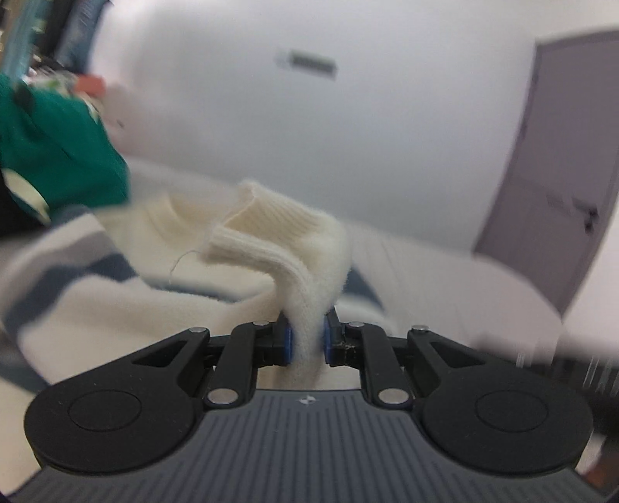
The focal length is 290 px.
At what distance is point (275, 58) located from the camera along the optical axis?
50.10 inches

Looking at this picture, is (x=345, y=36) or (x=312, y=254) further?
(x=345, y=36)

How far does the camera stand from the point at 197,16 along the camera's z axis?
3.820ft

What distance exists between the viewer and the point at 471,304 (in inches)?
22.73

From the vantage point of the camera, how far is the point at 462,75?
4.112 feet

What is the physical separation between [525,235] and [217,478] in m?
1.45

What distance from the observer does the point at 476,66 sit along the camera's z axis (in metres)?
1.23

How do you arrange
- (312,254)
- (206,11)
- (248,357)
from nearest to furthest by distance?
1. (248,357)
2. (312,254)
3. (206,11)

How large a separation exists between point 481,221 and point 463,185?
0.827 ft

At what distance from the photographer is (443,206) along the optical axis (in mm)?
1486

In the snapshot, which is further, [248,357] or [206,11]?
[206,11]

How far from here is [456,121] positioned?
4.394 feet

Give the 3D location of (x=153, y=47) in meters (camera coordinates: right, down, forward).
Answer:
(-0.904, -1.161, 1.213)

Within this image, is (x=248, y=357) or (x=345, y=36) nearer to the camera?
(x=248, y=357)

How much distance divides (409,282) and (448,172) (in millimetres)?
1116

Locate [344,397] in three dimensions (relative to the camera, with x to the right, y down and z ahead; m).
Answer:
(0.009, 0.036, 0.061)

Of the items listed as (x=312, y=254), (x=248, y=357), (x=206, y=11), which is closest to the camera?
(x=248, y=357)

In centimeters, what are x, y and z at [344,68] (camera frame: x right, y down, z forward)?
(19.5, -91.9, 128.9)

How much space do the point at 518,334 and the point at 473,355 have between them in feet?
2.06

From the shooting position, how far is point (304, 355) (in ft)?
0.37

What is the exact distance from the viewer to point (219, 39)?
1225 millimetres

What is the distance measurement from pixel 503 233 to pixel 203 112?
169.1 centimetres

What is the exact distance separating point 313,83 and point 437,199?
2.996 ft
